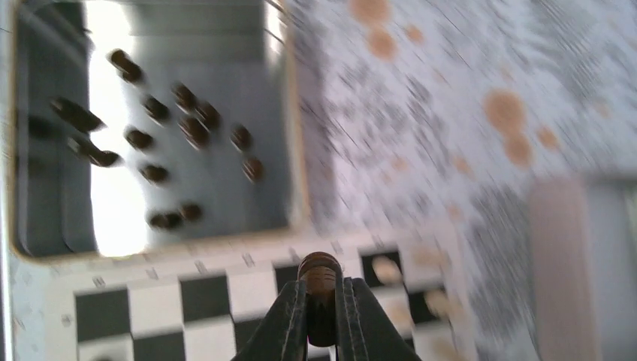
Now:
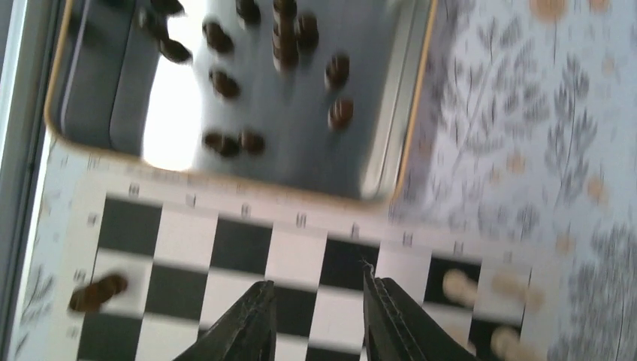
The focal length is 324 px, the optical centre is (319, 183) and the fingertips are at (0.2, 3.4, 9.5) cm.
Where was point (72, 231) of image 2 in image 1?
[49, 336]
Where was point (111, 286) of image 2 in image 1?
out of view
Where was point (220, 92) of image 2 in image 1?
[152, 180]
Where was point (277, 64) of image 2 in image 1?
[194, 145]
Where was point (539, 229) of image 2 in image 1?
[432, 206]
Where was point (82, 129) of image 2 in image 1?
[42, 245]
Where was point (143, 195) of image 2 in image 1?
[108, 283]
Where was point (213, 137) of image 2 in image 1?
[157, 216]
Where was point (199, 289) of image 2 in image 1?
[179, 346]
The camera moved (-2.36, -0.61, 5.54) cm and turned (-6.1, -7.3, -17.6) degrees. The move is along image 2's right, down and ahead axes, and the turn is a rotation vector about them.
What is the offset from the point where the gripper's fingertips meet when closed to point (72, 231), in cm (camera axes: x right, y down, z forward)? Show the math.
Match in image 1: (49, 336)
Lens distortion: small
Without the rotation = (49, 336) rotated by (6.1, 7.3, 17.6) degrees = (95, 213)
Disparity in x = 95 - 72 = 23 px
Pixels from centre = 95 - 319 = -224 px
Depth = (focal length · move right - pixels from centre · move ahead) / disparity = (324 · (-2.36) - (-224) · 5.54) / 23 = (-764.64 - (-1240.96)) / 23 = 476.32 / 23 = 20.7 cm
Right of the camera ≈ -16.1 cm
Down from the camera ≈ 3.1 cm
From the fingertips = (right, down, depth) - fingertips = (-16.1, 3.1, 20.7) - (0.2, 3.4, 9.5) = (-16.3, -0.3, 11.2) cm
Between the fingers? no
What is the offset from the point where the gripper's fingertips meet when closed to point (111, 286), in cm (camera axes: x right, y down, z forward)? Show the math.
Match in image 1: out of view, so can't triangulate
Depth by eye ≈ 19.7 cm
Right of the camera ≈ -12.9 cm
Down from the camera ≈ 6.3 cm
From the fingertips = (right, down, depth) - fingertips = (-12.9, 6.3, 19.7) - (0.2, 3.4, 9.5) = (-13.1, 2.9, 10.2) cm
Between the fingers? no
